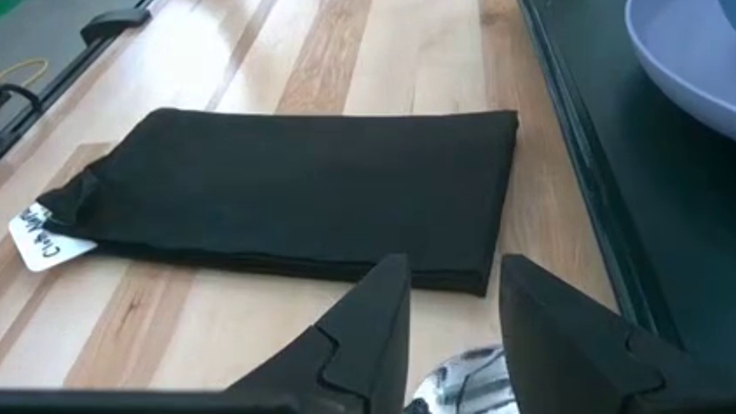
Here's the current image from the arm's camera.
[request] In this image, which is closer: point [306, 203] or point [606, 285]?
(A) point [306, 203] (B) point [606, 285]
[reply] (B) point [606, 285]
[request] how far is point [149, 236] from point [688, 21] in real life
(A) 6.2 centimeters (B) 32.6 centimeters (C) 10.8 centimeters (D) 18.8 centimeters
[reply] (B) 32.6 centimeters
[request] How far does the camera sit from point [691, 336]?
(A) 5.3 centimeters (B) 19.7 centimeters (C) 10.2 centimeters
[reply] (B) 19.7 centimeters
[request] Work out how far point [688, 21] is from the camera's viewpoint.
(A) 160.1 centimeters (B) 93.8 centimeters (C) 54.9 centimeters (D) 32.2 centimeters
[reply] (D) 32.2 centimeters
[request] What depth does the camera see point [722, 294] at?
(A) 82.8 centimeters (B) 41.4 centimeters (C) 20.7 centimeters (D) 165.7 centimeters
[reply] (C) 20.7 centimeters
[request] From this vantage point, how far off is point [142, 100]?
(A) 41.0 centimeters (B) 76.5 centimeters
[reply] (A) 41.0 centimeters
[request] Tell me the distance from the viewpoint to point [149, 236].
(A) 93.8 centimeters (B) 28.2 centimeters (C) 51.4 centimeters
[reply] (B) 28.2 centimeters
